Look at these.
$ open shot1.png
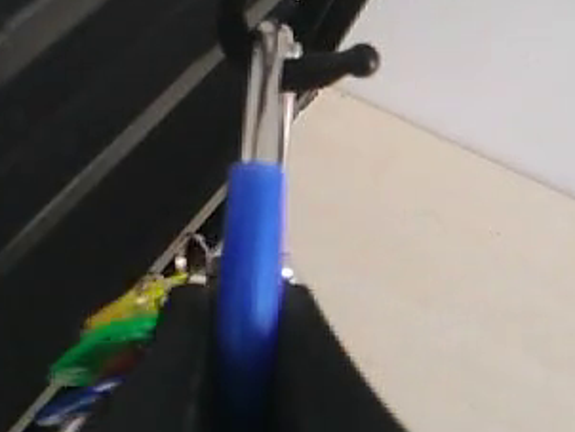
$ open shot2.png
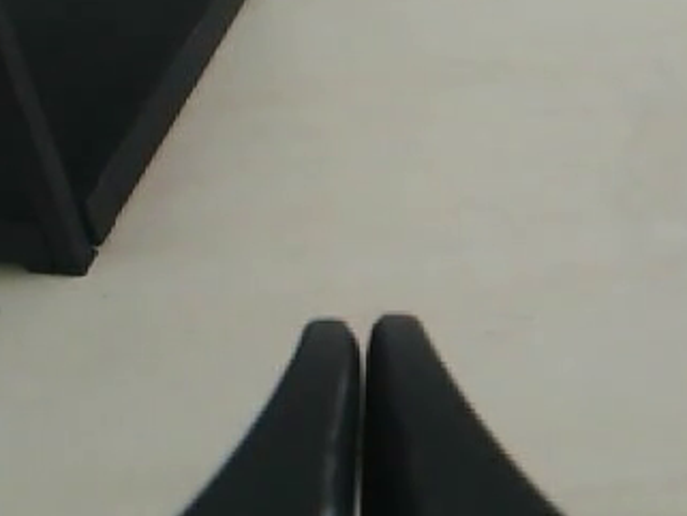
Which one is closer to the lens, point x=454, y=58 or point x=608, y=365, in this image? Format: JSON {"result": "point x=608, y=365"}
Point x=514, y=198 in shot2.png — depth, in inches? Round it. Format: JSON {"result_in": 16}
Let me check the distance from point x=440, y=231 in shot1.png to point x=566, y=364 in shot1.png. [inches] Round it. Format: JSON {"result_in": 4}
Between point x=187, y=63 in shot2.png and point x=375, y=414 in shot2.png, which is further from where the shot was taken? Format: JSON {"result": "point x=187, y=63 in shot2.png"}
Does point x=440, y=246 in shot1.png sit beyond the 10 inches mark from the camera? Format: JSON {"result": true}
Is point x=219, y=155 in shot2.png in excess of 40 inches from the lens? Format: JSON {"result": false}
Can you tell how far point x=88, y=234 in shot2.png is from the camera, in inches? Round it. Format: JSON {"result_in": 16}
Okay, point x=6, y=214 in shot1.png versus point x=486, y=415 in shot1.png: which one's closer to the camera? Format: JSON {"result": "point x=6, y=214 in shot1.png"}
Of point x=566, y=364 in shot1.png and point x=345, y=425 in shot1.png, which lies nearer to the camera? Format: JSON {"result": "point x=345, y=425 in shot1.png"}
